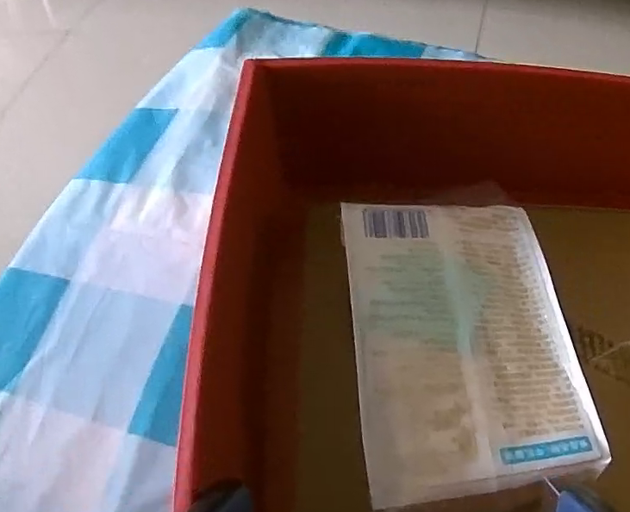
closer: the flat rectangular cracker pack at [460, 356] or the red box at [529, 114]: flat rectangular cracker pack
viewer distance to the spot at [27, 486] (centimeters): 21.5
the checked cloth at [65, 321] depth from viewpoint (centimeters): 25.8
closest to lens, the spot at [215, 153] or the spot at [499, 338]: spot at [499, 338]
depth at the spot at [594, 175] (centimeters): 26.0
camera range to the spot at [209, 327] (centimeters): 16.9
